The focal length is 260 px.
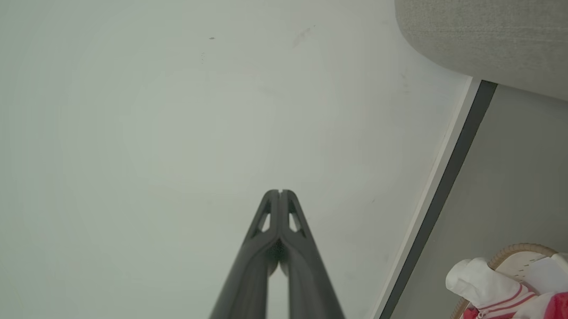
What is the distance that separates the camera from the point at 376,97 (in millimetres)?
564

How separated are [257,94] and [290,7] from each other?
0.165 m

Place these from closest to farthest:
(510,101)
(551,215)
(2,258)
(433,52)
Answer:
(433,52) < (551,215) < (510,101) < (2,258)

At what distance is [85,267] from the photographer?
26.85 inches

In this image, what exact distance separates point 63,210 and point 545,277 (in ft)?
3.150

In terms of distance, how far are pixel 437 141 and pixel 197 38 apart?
56.9cm

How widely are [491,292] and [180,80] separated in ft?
2.152

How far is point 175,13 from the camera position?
1.542ft

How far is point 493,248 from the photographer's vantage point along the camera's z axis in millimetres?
537

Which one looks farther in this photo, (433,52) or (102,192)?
(102,192)

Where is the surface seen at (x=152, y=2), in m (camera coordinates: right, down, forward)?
(-0.231, -0.273, 0.461)

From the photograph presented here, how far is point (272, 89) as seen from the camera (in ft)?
1.768

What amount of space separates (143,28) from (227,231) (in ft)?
1.580

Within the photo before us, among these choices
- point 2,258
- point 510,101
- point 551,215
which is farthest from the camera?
point 2,258

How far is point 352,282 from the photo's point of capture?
79.7cm

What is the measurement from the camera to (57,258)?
0.660 m

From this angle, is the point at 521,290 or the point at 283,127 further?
the point at 283,127

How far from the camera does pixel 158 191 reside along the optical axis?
610 millimetres

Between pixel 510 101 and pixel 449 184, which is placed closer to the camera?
pixel 510 101

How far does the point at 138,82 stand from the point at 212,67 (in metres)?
0.147

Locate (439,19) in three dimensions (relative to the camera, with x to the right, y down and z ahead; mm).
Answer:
(159, -145, 276)

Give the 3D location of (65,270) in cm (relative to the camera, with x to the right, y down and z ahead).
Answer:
(-62.1, 31.2, 68.0)

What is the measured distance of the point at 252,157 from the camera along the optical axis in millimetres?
595
